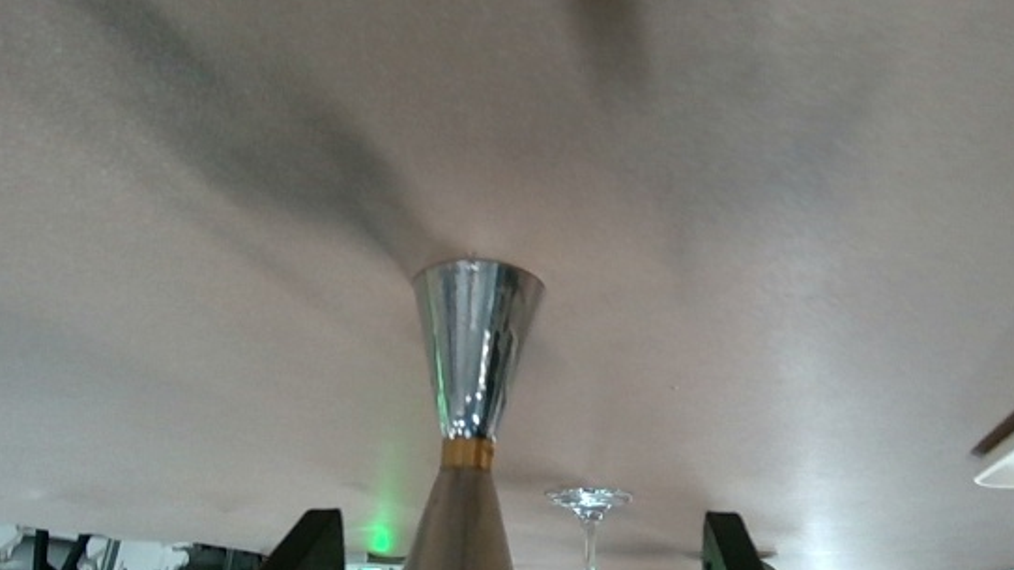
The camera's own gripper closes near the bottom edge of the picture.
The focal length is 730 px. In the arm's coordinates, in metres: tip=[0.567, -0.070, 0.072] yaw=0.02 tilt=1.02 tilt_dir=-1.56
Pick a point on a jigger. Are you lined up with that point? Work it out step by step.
Jigger: at (464, 488)
Going straight down, the gripper lands at: (529, 246)
Offset right in the picture ≈ -0.017 m
Offset up in the picture ≈ -0.021 m
Picture right, in the arm's axes = (cos(yaw), sin(yaw)) = (cos(0.02), sin(0.02)) = (1.000, 0.020)
Picture up, in the arm's axes = (-sin(yaw), cos(yaw)) = (-0.020, 1.000)
Move = offset right * picture right + offset up * picture up = -0.017 * (1.000, 0.020) + (-0.021) * (-0.020, 1.000) = (-0.017, -0.021) m
Goal = tip + move = (0.567, -0.070) + (-0.017, -0.021) = (0.550, -0.091) m
Distance to move = sqrt((-0.017)^2 + (-0.021)^2) = 0.027 m
Lined up (within 0.02 m)? 0.027 >= 0.02, so no
